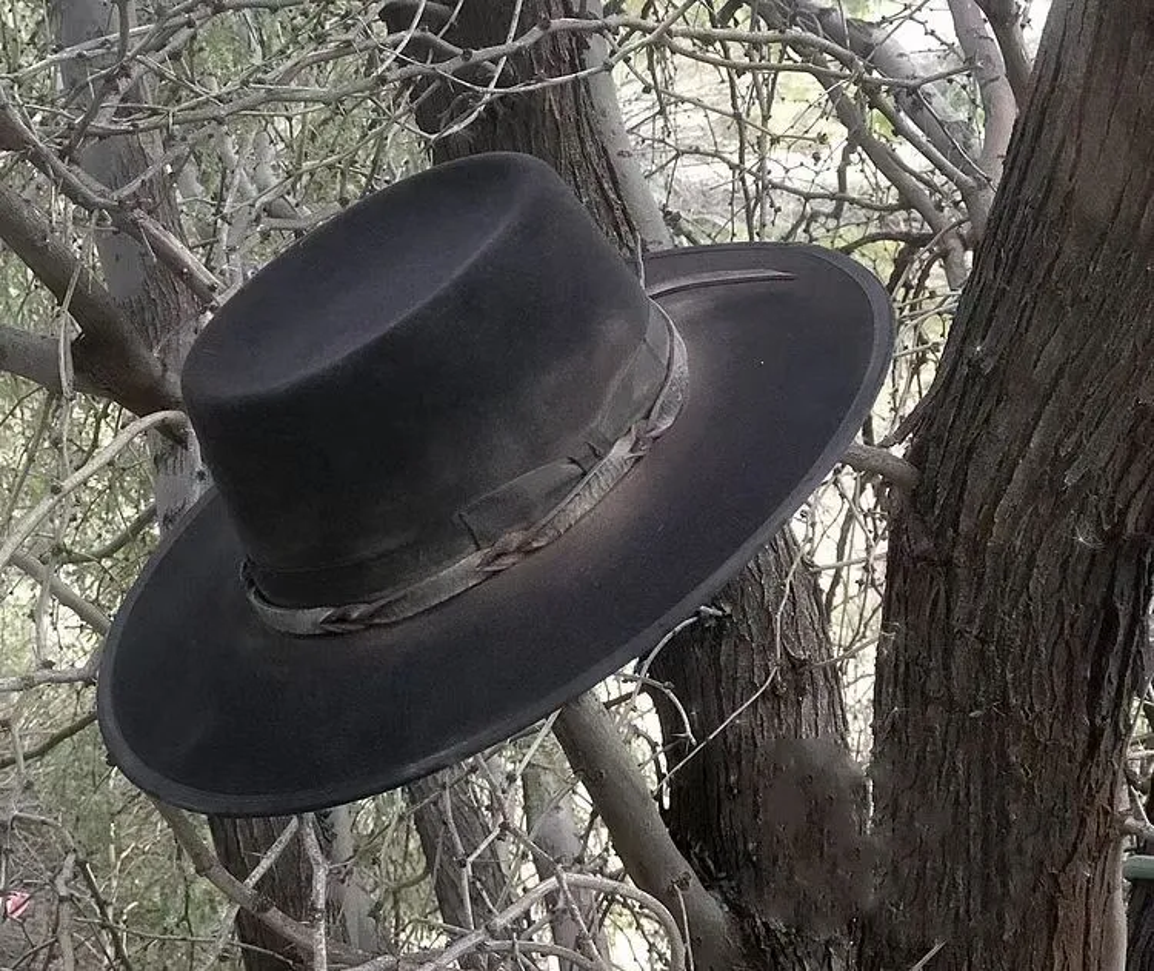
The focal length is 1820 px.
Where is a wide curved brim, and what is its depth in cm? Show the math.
Position in the image: (522, 619)
Edge pixels: (140, 785), (891, 342)
Size in the image = sqrt((891 - 140)^2 + (785 - 342)^2) = 872 px
Actual size: about 36.1 cm
Depth = focal length * actual size / size in the image = 1820 * 36.1 / 872 = 75.3 cm
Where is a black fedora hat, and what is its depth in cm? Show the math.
Position in the image: (466, 480)
Edge pixels: (103, 727), (830, 253)
Size in the image = sqrt((830 - 103)^2 + (727 - 253)^2) = 868 px
Actual size: about 35.2 cm
Depth = focal length * actual size / size in the image = 1820 * 35.2 / 868 = 73.8 cm
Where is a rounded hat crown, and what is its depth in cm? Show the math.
Position in the image: (419, 376)
Edge pixels: (234, 519), (599, 237)
Size in the image = sqrt((599 - 234)^2 + (519 - 237)^2) = 461 px
Actual size: about 18.3 cm
Depth = focal length * actual size / size in the image = 1820 * 18.3 / 461 = 72.2 cm
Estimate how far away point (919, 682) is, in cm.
89.3
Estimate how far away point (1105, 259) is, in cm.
74.8
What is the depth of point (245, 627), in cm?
80.9
